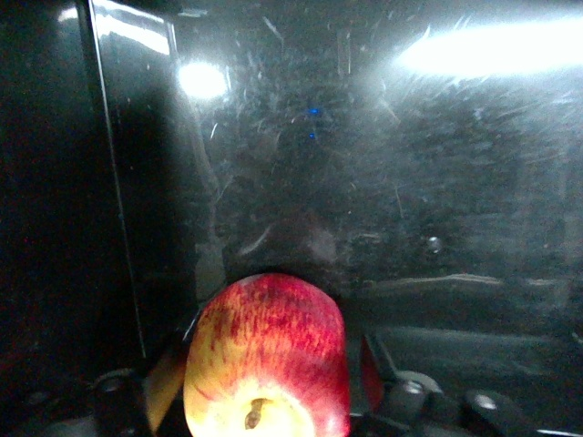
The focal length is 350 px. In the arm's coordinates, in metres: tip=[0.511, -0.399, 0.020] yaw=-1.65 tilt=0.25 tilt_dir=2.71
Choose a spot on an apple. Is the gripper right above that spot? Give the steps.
Apple: at (268, 366)
Spot straight below the gripper: (278, 326)
Gap right in the image ≈ 0.007 m, ignoring height (the point only appears left of the landing spot because of the viewpoint)
Gap up in the image ≈ 0.031 m, ignoring height (the point only appears below the landing spot because of the viewpoint)
Image right, in the arm's axes = (cos(yaw), sin(yaw)) = (cos(-1.65), sin(-1.65)) = (-0.079, -0.997)
Image up, in the arm's axes = (-sin(yaw), cos(yaw)) = (0.997, -0.079)
Move = gap right * image right + gap up * image up = 0.007 * (-0.079, -0.997) + 0.031 * (0.997, -0.079) = (0.030, -0.009) m
Target = tip + move = (0.511, -0.399) + (0.030, -0.009) = (0.541, -0.408) m
Distance to move = sqrt(0.030^2 + (-0.009)^2) = 0.031 m
Lined up (within 0.02 m)? 0.031 >= 0.02, so no
